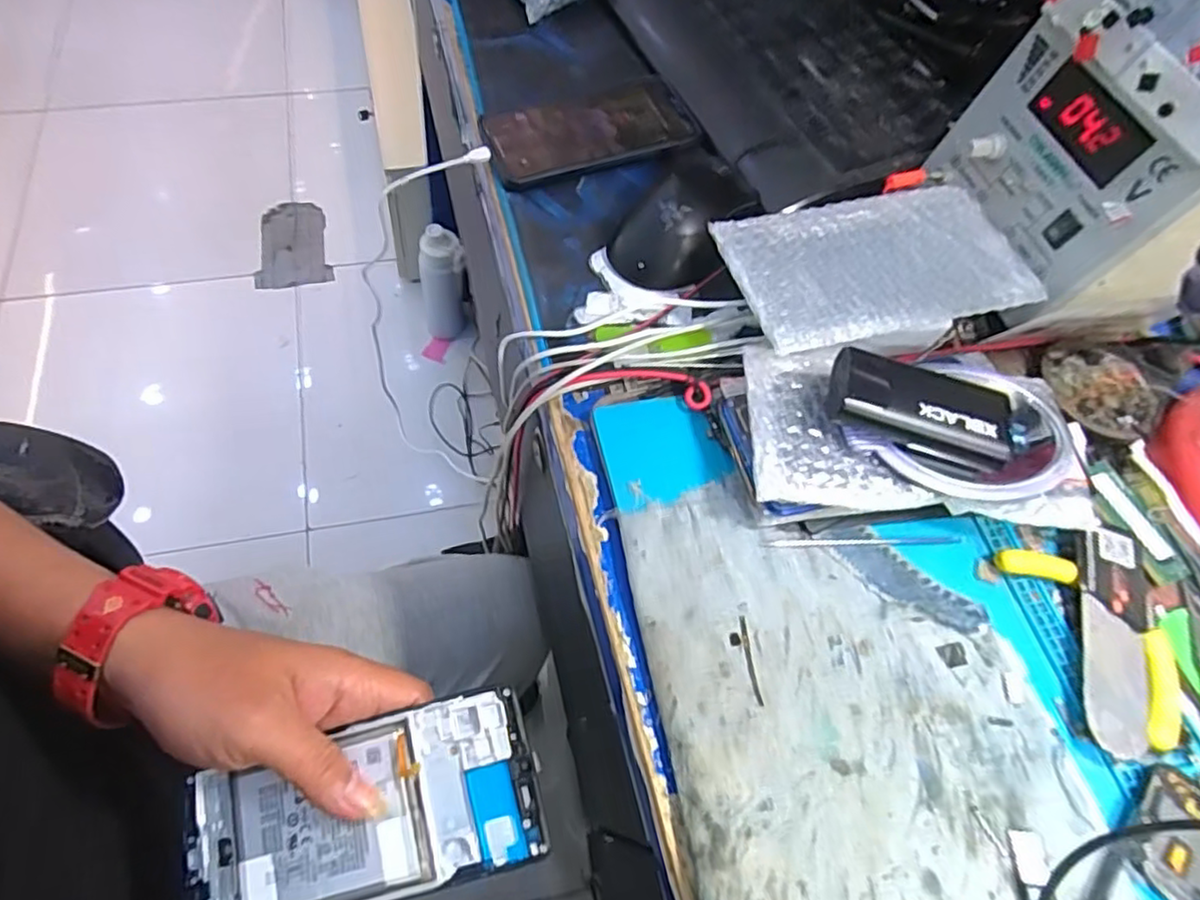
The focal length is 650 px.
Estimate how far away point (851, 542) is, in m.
0.352
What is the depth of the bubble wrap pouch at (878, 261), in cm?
39.3
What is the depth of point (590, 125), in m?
0.498
